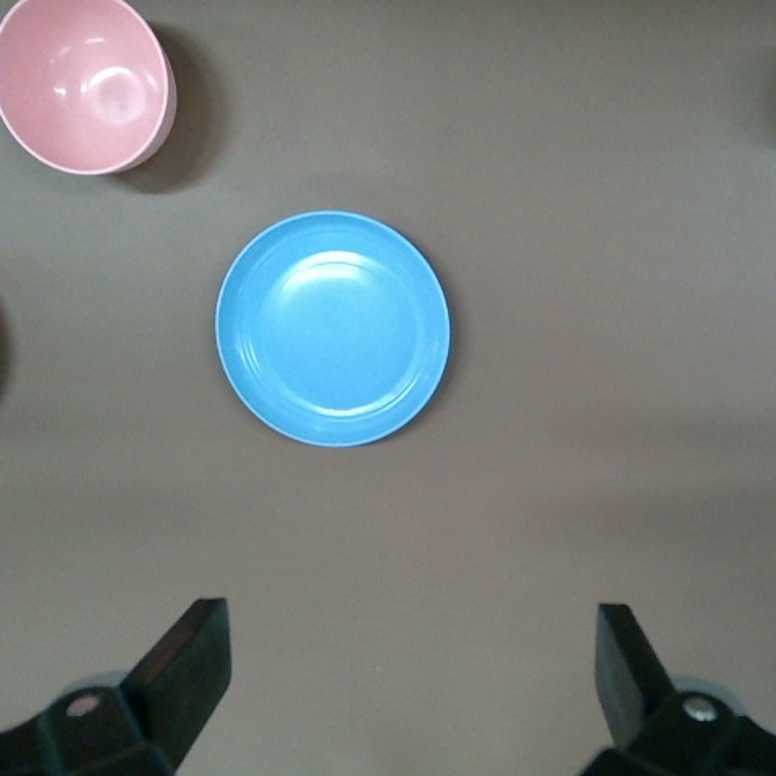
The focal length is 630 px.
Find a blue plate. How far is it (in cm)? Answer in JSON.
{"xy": [332, 314], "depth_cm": 54.5}
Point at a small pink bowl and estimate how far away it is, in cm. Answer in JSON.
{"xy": [80, 71], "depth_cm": 50.5}
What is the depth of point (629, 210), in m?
0.528
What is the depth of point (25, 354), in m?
0.563
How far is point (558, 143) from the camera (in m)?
0.520
